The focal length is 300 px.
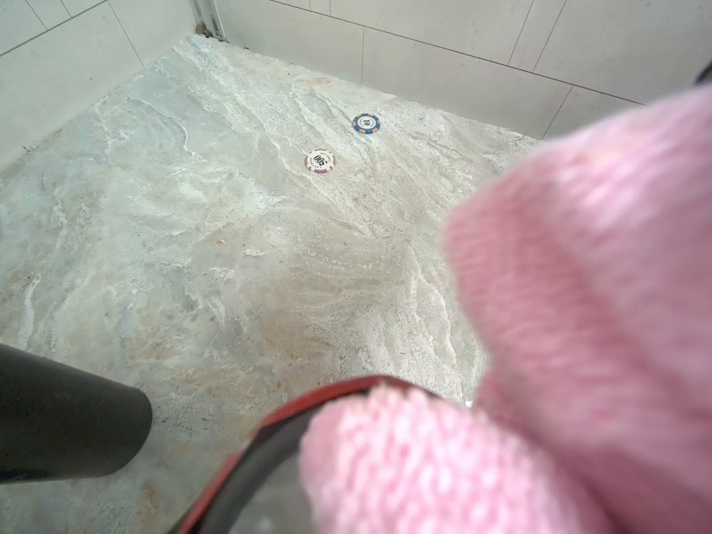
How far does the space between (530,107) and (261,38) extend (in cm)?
47.3

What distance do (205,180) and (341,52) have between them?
313mm

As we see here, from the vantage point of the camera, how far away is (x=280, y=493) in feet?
0.197

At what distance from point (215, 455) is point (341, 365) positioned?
119 millimetres

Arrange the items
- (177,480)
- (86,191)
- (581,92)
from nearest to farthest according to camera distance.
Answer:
1. (177,480)
2. (86,191)
3. (581,92)

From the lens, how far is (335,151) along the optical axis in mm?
417

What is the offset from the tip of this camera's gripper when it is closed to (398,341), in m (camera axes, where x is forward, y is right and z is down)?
(0.193, 0.038, 0.014)

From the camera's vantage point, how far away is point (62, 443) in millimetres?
182

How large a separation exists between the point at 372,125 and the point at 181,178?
264mm

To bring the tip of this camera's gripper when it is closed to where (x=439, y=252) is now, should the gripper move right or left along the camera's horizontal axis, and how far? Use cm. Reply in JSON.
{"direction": "right", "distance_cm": 9.1}

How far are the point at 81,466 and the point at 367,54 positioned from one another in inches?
22.56

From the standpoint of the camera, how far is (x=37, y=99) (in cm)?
42.3

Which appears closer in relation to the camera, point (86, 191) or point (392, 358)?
point (392, 358)

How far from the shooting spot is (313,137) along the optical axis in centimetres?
42.9

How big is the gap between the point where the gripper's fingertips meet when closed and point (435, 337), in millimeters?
209

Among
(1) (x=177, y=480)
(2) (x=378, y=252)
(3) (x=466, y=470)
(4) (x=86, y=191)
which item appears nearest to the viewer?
(3) (x=466, y=470)

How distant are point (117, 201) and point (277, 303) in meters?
0.235

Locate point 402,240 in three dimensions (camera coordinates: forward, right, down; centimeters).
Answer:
(34.5, 5.5, -2.8)

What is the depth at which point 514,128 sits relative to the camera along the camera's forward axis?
18.72 inches

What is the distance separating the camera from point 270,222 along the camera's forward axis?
1.166 ft

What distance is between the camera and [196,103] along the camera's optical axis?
18.20 inches

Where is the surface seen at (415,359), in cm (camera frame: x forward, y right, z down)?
(27.8, 5.7, 8.3)

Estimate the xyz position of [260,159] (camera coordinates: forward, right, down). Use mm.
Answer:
(406, -125, -131)

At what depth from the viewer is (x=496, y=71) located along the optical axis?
435 mm

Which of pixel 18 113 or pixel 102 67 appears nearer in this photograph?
pixel 18 113

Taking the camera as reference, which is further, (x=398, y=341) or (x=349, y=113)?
(x=349, y=113)

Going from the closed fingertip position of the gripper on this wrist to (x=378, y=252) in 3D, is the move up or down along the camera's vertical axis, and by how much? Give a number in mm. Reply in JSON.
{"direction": "up", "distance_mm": 68}
